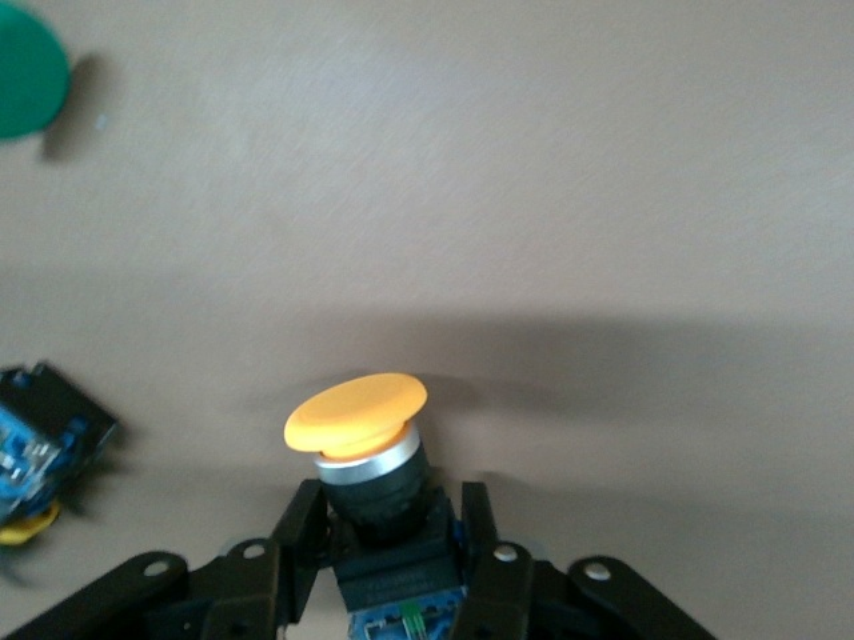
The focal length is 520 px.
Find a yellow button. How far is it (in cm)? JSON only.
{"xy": [356, 419], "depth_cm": 13.4}
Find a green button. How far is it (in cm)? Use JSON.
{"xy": [34, 63], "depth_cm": 14.3}
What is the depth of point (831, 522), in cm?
16.6
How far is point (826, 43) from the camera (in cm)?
14.8
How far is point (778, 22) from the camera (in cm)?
14.7
